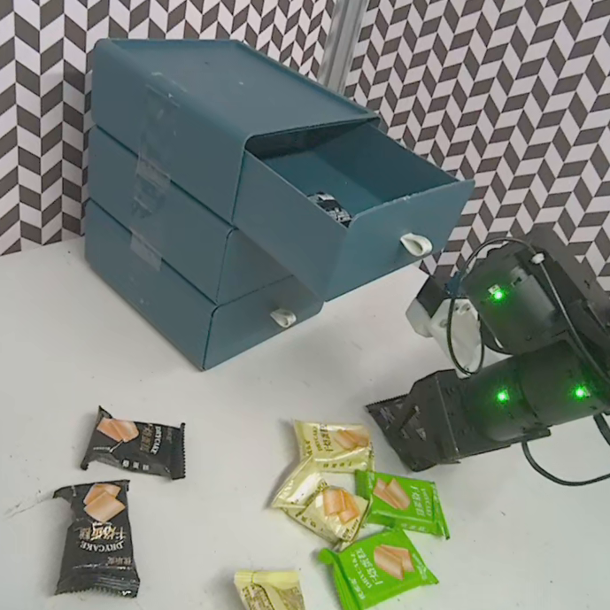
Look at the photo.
To stop the yellow packet seen at [334, 443] from being pushed sideways into the black packet seen at [134, 446], which side of the yellow packet seen at [334, 443] should a stopper go on, left or right, as the camera sees it?
Answer:
left
If the yellow packet seen at [334, 443] drifted to the left in the image and the black packet seen at [134, 446] didn't move, would the two get closer horizontally?
Answer:
yes
If this photo were mirrored side-to-side, on which side of centre would the drawer seen at [169, 221] be: left or right?
Answer:
right
